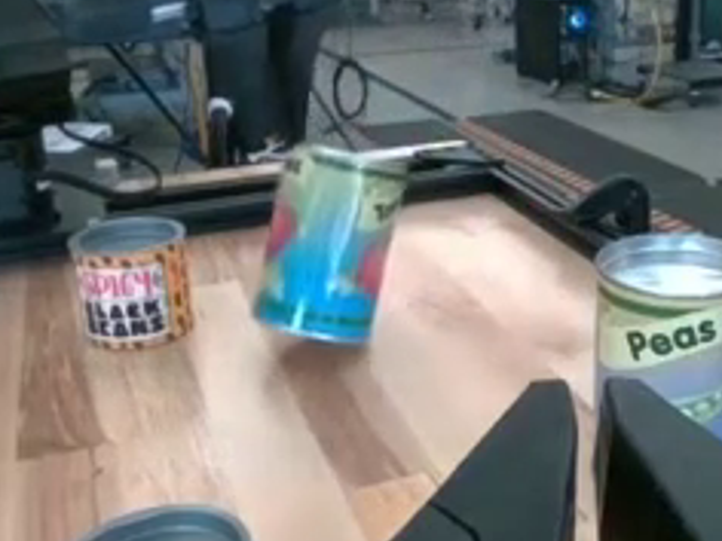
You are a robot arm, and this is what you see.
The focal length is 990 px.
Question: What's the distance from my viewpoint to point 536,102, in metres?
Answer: 4.676

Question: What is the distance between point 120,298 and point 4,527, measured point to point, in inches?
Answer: 6.9

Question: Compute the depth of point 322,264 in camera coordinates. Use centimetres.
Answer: 53.2

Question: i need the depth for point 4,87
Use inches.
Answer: 27.0

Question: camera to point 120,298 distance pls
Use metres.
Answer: 0.583

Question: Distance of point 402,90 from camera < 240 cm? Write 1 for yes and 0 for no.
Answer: 0

